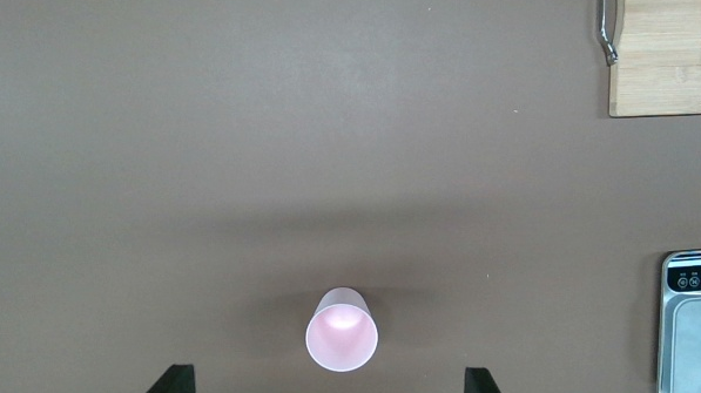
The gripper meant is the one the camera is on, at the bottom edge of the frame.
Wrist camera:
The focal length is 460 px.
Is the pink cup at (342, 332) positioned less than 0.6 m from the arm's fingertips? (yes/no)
Yes.
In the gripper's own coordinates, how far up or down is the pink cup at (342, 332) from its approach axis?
Down: 0.126 m.
